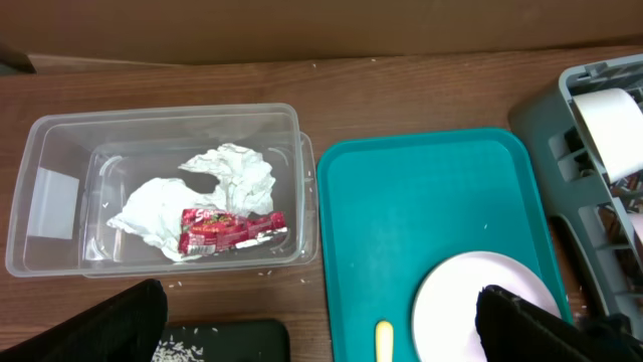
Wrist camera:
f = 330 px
Lateral offset, tool tip to the red snack wrapper? Tell me briefly.
About 135 mm to the left.
How far to the left or right of where the gripper is pointing is the teal tray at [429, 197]? Tell me briefly.
About 150 mm to the right, I think.
Distance from the jaw tips to the teal tray along the approach axis? Tell me briefly.
Something like 335 mm.
